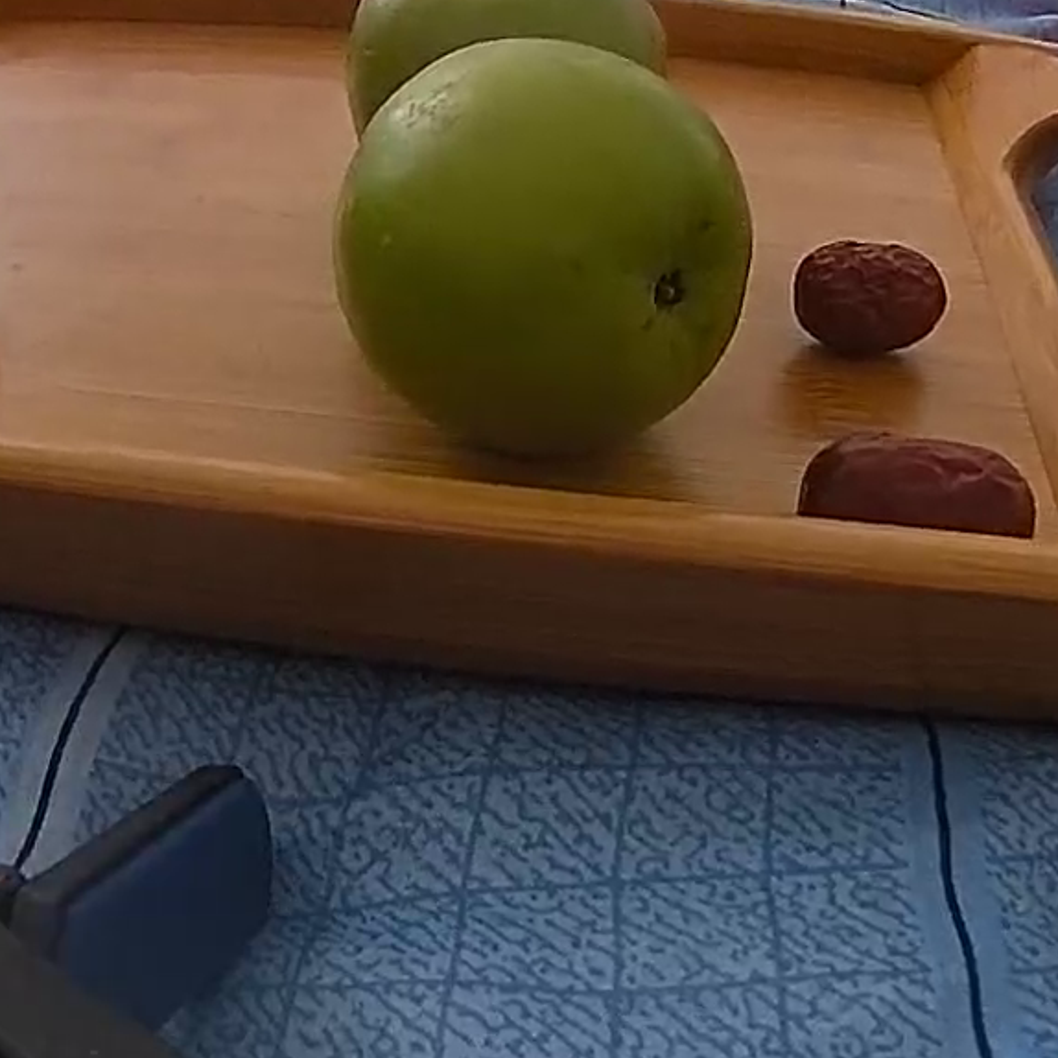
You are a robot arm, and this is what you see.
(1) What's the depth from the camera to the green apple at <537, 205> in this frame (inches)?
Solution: 6.7 inches
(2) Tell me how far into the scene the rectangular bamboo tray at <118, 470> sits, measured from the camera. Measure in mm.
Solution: 156 millimeters
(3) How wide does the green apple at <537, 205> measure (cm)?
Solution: 5.8 centimeters
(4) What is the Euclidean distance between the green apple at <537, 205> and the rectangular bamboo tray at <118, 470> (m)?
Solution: 0.062 meters
